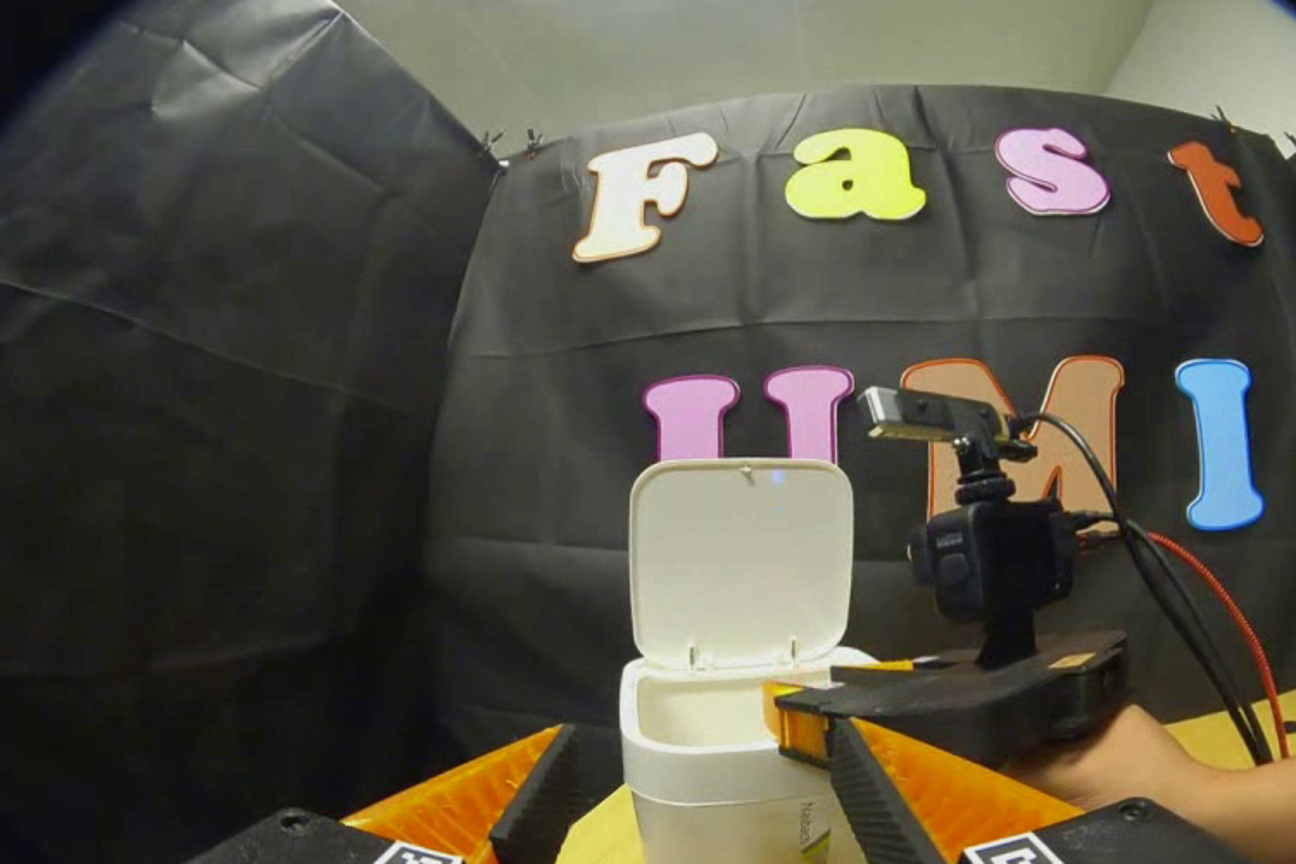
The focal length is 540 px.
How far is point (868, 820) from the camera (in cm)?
10.0
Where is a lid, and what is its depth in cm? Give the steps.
Pixel: (739, 519)
Endpoints: (629, 564), (851, 564)
Size in the image = 851 - 629 = 222 px
Real size ≈ 18.9 cm
Depth = focal length * real size / size in the image = 540 * 18.9 / 222 = 46.0 cm
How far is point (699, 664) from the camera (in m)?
0.440
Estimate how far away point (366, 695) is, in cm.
66.6
